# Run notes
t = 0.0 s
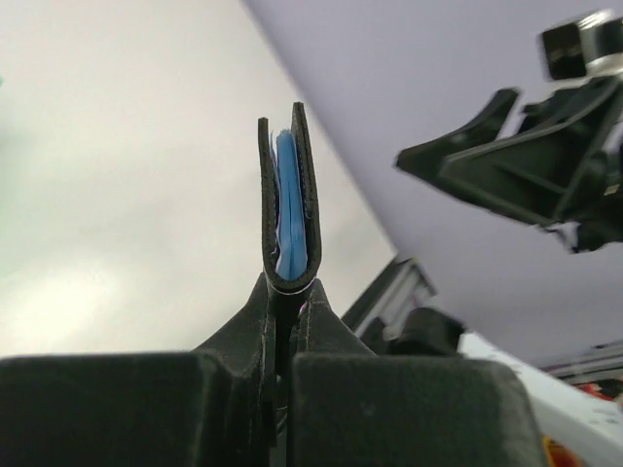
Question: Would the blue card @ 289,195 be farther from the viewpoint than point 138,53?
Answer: no

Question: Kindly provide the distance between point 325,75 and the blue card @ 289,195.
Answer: 27.0 inches

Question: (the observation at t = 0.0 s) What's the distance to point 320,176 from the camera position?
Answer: 26.3 inches

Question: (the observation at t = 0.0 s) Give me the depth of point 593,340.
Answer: 26.1 inches

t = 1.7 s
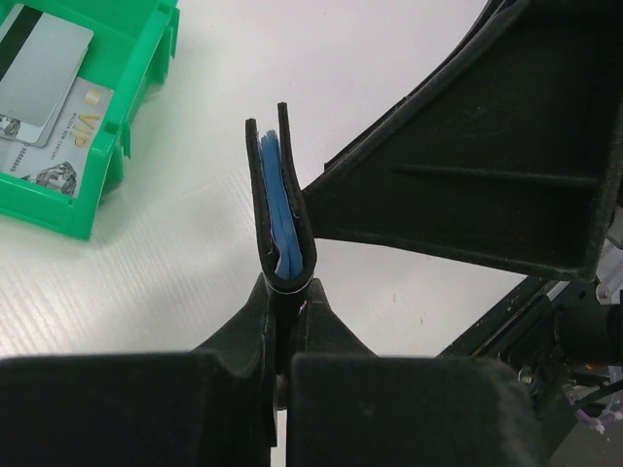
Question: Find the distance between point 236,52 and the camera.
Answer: 13.3 inches

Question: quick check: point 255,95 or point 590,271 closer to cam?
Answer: point 590,271

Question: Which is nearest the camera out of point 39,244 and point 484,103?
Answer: point 484,103

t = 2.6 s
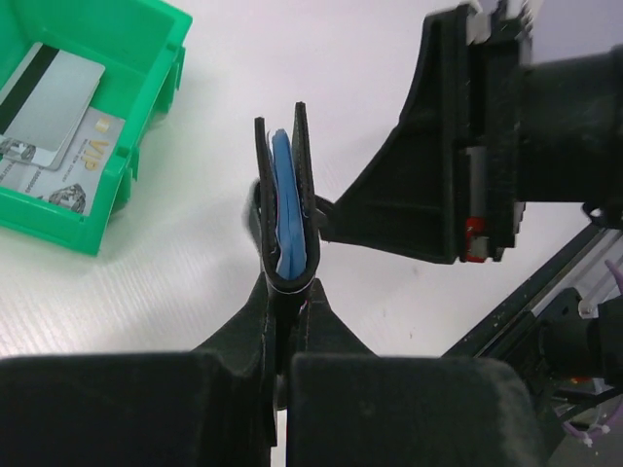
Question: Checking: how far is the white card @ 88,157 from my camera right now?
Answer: 11.2 inches

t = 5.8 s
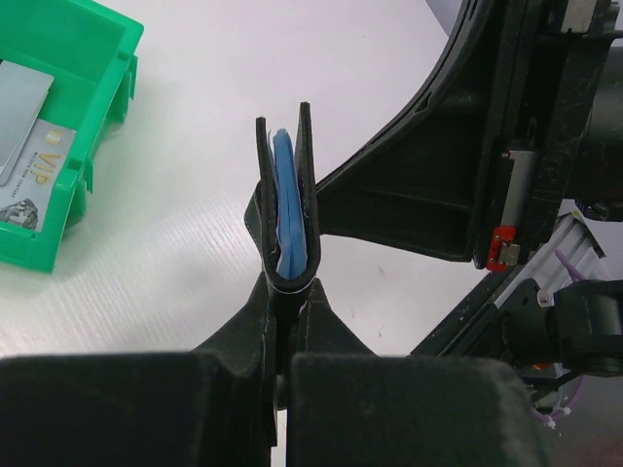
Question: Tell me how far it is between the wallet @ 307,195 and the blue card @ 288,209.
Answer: 0.3 inches

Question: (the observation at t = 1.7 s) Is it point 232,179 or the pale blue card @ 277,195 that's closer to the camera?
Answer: the pale blue card @ 277,195

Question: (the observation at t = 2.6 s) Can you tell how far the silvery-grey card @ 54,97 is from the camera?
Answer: 11.2 inches

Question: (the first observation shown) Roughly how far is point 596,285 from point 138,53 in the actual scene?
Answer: 30.7 inches

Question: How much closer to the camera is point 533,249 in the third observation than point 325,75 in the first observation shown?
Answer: 9.2 inches

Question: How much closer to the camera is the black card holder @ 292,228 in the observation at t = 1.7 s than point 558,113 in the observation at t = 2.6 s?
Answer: 1.1 inches

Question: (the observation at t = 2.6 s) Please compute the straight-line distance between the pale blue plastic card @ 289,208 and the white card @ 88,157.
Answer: 9.7 inches

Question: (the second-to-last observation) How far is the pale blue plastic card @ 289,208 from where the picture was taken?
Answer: 4.2 inches

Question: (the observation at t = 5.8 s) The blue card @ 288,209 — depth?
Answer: 4.1 inches

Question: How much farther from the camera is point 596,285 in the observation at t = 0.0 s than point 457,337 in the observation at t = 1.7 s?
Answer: 10.1 inches

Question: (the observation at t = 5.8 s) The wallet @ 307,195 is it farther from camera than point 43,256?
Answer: no

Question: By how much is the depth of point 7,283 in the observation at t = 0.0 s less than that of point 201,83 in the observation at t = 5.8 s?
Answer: 3.3 inches

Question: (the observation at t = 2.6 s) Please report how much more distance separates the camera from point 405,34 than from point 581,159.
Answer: 14.5 inches

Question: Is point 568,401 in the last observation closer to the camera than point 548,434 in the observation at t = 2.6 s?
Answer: no

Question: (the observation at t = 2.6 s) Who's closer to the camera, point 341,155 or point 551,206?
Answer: point 341,155

